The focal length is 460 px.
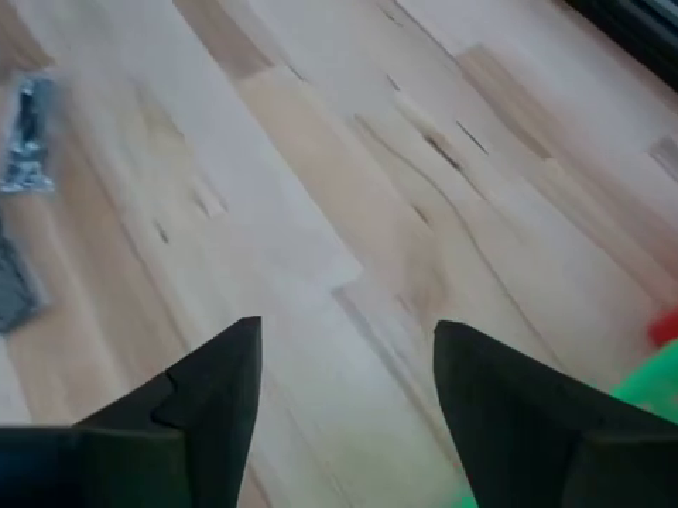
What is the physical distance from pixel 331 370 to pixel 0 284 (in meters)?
0.180

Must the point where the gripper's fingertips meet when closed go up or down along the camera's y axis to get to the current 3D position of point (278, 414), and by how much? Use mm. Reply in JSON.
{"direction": "down", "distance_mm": 56}

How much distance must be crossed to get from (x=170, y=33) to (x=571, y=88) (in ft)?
0.861

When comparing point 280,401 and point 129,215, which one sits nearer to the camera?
point 280,401

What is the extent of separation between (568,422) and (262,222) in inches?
8.08

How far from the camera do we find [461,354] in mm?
91

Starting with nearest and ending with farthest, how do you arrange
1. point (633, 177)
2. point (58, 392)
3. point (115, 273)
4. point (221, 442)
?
1. point (221, 442)
2. point (58, 392)
3. point (115, 273)
4. point (633, 177)

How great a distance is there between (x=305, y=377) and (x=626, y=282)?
171 mm

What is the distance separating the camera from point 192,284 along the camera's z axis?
235 millimetres

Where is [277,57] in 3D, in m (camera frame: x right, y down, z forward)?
(-0.041, -0.129, 0.297)

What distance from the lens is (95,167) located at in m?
0.260

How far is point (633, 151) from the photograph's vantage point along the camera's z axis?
10.94 inches

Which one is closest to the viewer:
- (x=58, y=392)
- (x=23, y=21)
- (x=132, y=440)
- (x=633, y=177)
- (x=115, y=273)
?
(x=132, y=440)

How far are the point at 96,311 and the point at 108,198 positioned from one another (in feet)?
0.220

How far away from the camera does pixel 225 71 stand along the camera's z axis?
0.292 m

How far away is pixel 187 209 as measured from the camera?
0.826 feet

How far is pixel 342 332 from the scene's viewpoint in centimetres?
22.9

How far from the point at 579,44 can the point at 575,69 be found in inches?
0.90

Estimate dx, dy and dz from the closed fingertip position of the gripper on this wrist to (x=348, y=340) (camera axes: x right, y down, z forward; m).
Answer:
(0.002, 0.024, 0.117)

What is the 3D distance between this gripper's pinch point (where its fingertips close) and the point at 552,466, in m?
0.053

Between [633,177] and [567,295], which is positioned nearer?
[567,295]

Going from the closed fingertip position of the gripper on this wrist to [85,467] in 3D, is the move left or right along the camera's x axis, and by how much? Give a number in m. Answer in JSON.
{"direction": "left", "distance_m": 0.022}

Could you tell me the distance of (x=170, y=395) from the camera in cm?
6.5

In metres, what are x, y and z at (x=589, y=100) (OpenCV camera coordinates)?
(0.152, -0.094, 0.291)

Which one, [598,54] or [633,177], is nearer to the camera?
[633,177]

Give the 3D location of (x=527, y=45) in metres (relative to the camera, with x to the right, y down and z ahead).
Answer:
(0.122, -0.136, 0.308)

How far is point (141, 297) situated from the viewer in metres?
0.231
